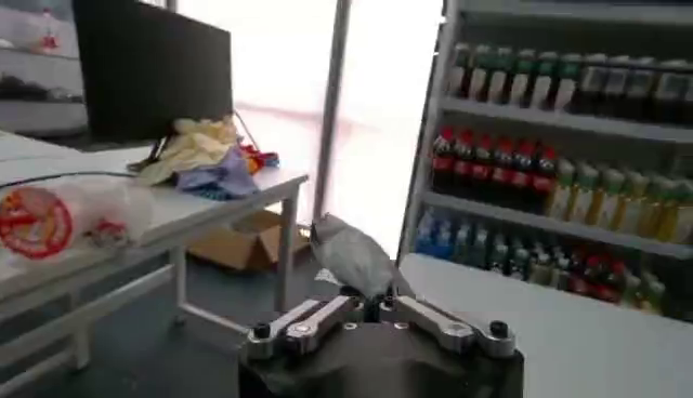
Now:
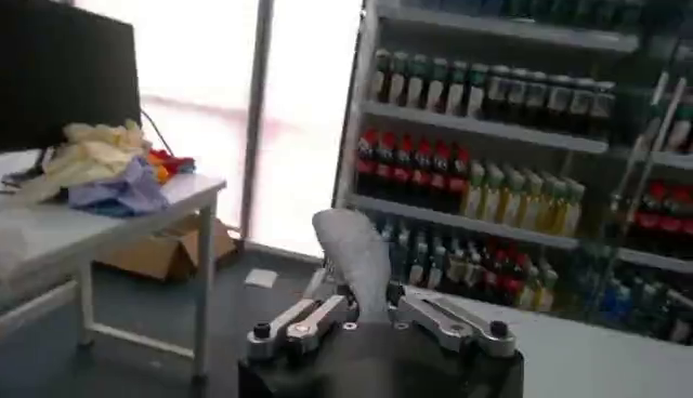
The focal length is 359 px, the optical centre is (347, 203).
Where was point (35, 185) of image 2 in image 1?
[151, 170]
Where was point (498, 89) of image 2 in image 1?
[593, 79]
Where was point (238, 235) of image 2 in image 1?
[309, 233]
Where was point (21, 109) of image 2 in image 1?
[144, 105]
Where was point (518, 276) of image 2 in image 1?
[613, 286]
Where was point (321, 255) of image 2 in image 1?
[393, 256]
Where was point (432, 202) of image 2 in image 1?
[514, 202]
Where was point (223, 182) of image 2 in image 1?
[305, 175]
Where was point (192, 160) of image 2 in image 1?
[276, 155]
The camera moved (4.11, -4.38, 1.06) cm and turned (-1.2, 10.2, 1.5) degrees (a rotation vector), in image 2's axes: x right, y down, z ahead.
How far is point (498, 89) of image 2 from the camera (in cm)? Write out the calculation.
Match in image 1: (593, 79)
Lens distortion: small
With the camera's turn undone = (593, 79) rotated by (1.2, -10.2, -1.5) degrees = (507, 78)
Shift in y = 78 - 89 = -11 px
Pixels from centre = 78 - 203 = -125 px
Depth = (focal length * move down - pixels from centre * move ahead) / shift = (359 * (-4.38) - (-125) * 1.06) / (-11) = (-1572.42 - (-132.5)) / (-11) = -1439.92 / (-11) = 130.9 cm
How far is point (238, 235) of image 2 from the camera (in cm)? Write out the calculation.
Match in image 1: (309, 233)
Lens distortion: small
With the camera's turn undone = (309, 233) rotated by (1.2, -10.2, -1.5) degrees = (243, 228)
Shift in y = 228 - 235 = -7 px, too small to triangulate
Depth ~ 224.8 cm
